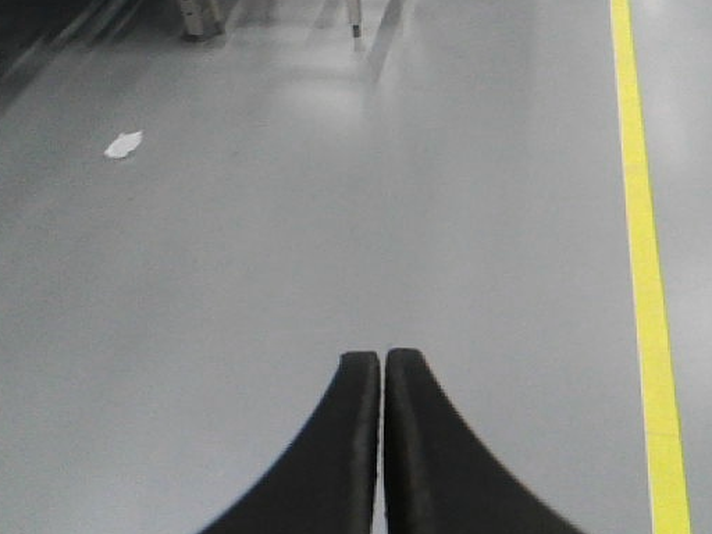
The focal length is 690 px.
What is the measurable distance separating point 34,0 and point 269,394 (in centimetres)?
214.9

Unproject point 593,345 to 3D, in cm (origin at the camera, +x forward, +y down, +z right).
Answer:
(130.0, 14.9, 44.9)

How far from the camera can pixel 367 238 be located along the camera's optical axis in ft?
5.107

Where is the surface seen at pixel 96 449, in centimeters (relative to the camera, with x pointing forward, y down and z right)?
(126.7, 32.4, -46.0)

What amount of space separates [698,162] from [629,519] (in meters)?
0.931

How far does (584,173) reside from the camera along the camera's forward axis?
5.365 ft

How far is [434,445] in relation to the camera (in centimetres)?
8.6

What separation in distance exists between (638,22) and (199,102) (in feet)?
4.506

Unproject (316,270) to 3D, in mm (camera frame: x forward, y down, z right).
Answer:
(1507, 7, -87)

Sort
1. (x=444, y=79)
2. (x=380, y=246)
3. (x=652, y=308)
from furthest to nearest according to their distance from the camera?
(x=444, y=79), (x=380, y=246), (x=652, y=308)

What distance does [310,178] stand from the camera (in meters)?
1.730

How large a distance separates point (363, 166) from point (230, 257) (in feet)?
1.394

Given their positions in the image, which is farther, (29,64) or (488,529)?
(29,64)

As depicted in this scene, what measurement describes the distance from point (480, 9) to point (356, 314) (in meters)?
1.344

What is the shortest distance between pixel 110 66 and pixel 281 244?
43.16 inches

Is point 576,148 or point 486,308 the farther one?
point 576,148

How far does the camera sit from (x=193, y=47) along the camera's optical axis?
2266 millimetres

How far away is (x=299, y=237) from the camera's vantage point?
1584 millimetres

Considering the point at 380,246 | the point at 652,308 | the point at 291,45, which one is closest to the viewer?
the point at 652,308

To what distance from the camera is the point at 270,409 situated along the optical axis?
1.282 metres

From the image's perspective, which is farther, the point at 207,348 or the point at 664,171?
the point at 664,171

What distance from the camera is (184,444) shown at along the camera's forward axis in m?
1.253

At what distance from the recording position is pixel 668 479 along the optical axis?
1.113 metres
